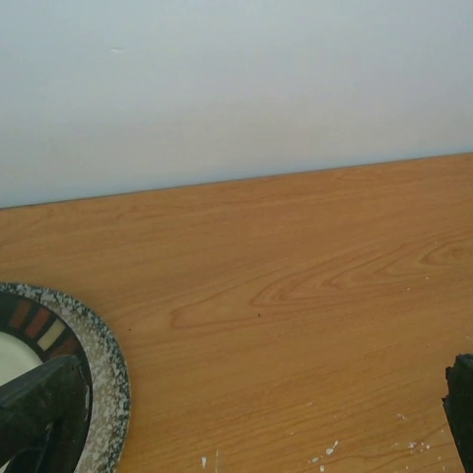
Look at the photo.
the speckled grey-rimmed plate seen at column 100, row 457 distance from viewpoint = 317 millimeters
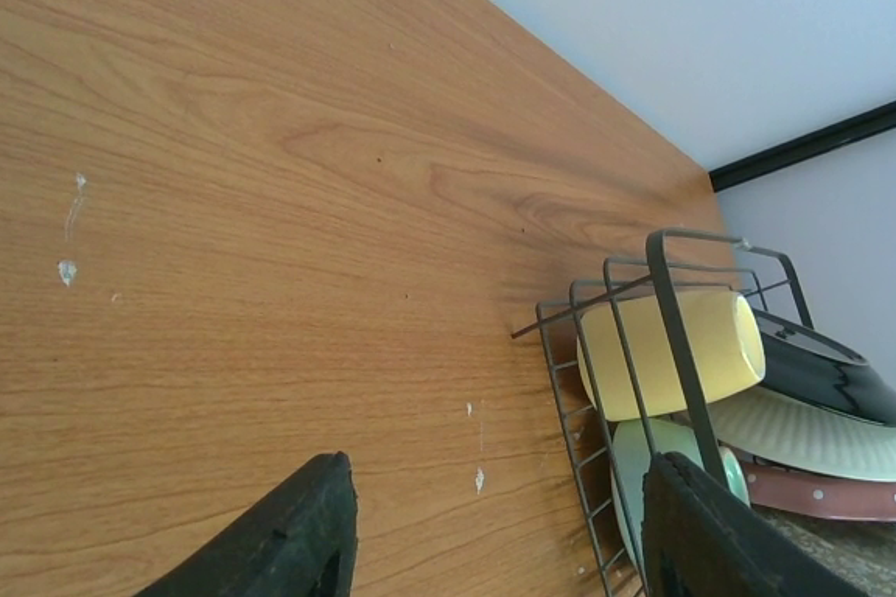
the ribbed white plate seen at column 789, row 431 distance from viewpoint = 443 millimeters
